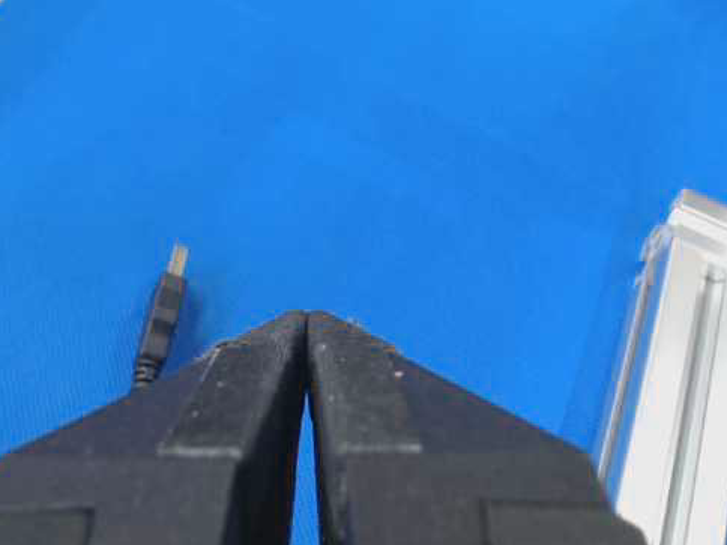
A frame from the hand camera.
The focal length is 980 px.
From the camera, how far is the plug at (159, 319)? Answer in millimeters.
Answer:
Maybe 265 millimeters.
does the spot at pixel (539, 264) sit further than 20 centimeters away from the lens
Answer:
yes
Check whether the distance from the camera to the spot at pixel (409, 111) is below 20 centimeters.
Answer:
no
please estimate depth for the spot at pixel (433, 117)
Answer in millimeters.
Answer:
The camera is 371 millimeters from the spot at pixel (433, 117).
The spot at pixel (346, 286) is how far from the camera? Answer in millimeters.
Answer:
305 millimeters from the camera.
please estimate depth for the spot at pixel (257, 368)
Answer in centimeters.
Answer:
Looks like 11.6 centimeters.
